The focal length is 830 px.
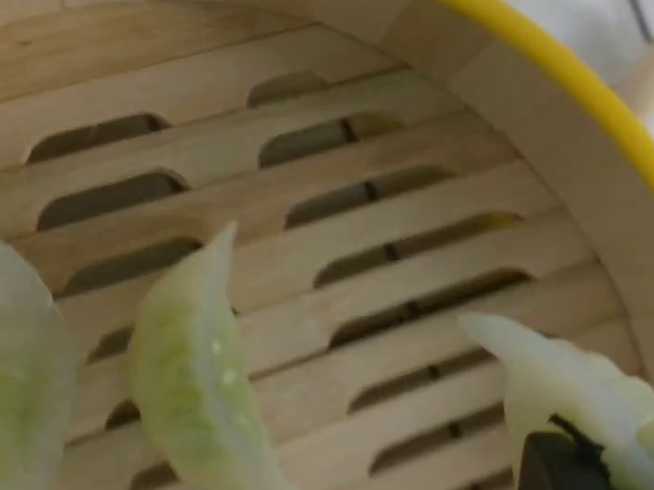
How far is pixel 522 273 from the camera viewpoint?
21.4 cm

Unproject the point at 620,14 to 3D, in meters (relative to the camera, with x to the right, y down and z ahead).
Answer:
(0.094, -0.074, 0.275)

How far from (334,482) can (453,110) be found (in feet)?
0.32

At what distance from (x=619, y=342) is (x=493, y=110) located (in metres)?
0.07

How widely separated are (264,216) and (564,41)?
0.419 ft

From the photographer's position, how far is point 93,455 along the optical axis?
17.4 centimetres

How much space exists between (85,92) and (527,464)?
0.13 meters

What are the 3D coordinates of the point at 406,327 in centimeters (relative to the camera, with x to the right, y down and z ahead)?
(1.9, 2.0, 20.0)

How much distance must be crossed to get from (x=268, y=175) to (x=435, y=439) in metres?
0.07

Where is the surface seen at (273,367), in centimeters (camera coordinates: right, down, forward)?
(-1.2, 2.8, 18.8)

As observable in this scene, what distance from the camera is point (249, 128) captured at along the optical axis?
19.9cm

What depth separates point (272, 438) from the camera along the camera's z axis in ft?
0.60

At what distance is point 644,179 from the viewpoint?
0.19 meters

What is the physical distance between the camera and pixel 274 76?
0.20 m

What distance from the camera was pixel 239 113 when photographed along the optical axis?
0.20 meters

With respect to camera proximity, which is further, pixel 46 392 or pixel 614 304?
pixel 614 304

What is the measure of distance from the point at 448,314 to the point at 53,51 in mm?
110

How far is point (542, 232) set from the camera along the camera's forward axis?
213mm

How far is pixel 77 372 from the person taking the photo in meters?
0.17
